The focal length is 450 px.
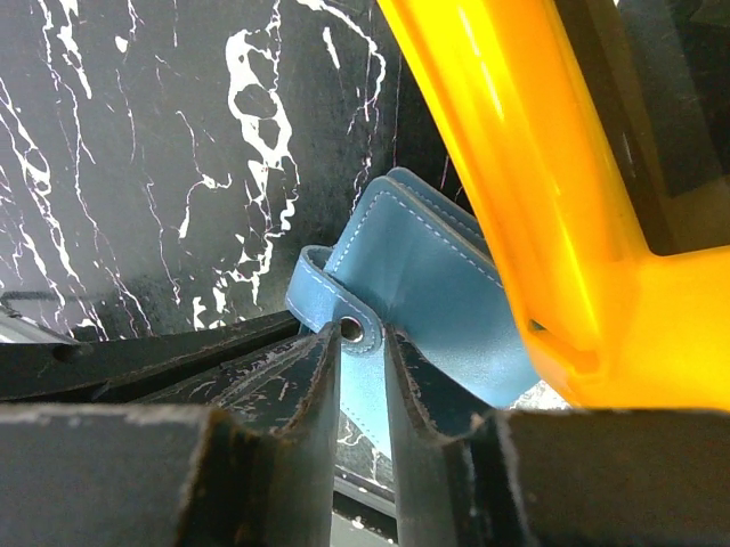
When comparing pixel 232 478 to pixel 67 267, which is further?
pixel 67 267

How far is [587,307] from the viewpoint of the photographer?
8.6 cm

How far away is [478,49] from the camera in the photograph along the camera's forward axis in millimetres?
73

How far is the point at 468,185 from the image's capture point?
0.315 ft

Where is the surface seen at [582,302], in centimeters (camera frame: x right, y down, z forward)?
(4.1, 0.5, 8.6)

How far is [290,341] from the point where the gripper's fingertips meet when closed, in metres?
0.032

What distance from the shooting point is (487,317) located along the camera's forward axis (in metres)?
0.126

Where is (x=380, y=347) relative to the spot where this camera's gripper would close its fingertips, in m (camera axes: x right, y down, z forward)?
(0.005, 0.003, -0.001)

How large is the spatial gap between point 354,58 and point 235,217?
3.26 inches

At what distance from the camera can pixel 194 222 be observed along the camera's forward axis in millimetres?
195

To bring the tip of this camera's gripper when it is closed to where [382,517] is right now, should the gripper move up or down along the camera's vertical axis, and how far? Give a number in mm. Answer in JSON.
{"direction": "down", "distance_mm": 112}

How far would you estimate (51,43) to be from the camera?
182mm

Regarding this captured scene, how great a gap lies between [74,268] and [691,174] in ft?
0.988

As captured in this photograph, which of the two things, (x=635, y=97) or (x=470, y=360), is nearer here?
(x=635, y=97)

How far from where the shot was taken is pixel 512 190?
8.6 centimetres

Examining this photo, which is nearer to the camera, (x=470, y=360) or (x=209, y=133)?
(x=470, y=360)

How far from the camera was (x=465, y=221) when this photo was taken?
122mm

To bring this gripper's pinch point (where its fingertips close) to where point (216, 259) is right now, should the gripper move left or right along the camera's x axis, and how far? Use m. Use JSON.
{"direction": "left", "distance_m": 0.067}

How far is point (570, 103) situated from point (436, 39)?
3.2cm

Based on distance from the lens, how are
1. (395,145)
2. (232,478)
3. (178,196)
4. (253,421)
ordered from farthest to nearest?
1. (178,196)
2. (395,145)
3. (253,421)
4. (232,478)

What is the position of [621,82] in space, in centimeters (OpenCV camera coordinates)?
(5.6, -4.3, 9.8)

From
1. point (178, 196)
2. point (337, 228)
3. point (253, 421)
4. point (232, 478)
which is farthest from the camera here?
point (178, 196)

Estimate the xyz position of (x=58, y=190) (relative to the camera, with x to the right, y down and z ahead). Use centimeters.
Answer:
(-16.4, -4.6, 23.3)

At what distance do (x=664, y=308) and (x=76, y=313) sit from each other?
12.87 inches

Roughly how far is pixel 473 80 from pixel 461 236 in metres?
0.048

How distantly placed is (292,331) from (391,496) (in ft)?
0.393

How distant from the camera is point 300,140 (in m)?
0.150
